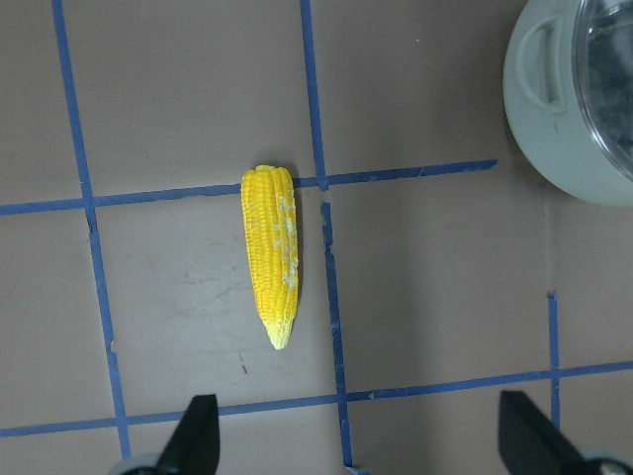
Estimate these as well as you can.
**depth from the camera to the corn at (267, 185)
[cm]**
43.7 centimeters

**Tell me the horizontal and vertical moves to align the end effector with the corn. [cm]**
Left 6.2 centimeters / up 7.9 centimeters

